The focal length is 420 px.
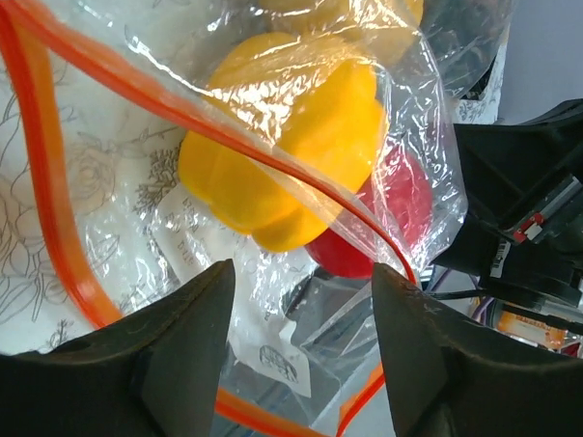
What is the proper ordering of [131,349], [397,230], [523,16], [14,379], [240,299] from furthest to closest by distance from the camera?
[523,16], [240,299], [397,230], [131,349], [14,379]

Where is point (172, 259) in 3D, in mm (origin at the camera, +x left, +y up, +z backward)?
(54, -18, -190)

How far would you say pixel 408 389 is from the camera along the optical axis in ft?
0.32

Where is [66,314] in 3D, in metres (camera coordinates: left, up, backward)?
(0.084, -0.036, -0.158)

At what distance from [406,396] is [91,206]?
12.6 cm

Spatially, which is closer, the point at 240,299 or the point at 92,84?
the point at 92,84

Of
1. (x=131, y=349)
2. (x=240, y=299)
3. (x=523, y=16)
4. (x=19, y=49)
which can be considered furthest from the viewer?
(x=523, y=16)

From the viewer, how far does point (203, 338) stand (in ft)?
0.36

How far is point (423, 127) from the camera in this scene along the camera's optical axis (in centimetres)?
20.8

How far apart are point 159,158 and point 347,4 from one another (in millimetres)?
103

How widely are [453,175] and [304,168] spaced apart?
4.63 inches

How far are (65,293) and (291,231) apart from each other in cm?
8.8

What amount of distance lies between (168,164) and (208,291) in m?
0.08

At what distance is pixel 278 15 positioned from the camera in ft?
0.62

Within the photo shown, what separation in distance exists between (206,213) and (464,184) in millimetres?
164

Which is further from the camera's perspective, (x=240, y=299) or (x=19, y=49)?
(x=240, y=299)

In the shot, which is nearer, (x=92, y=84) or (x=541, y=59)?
(x=92, y=84)

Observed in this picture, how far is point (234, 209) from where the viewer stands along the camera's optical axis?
6.40 inches

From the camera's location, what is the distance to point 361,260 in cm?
22.4

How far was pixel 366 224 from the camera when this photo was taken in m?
0.18

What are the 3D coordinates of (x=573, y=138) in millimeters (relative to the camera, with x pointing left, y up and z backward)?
(-166, 47, -236)

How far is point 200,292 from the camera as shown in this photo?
110mm

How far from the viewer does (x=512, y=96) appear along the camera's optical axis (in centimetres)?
61.0
